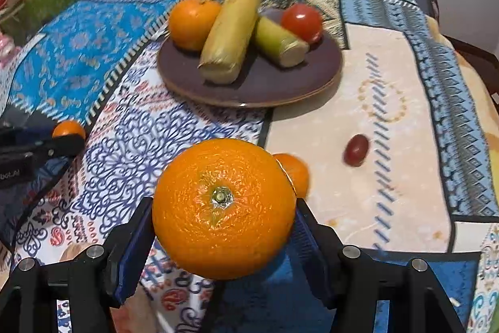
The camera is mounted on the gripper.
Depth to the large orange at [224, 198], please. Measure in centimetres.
Approximately 8.8 centimetres.
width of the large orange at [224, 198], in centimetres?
Approximately 5.7 centimetres.
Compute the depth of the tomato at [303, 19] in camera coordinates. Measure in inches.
Approximately 8.9 inches.
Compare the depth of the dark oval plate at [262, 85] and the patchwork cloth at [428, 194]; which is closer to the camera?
The patchwork cloth.
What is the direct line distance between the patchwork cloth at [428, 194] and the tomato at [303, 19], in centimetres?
Approximately 20.4 centimetres.
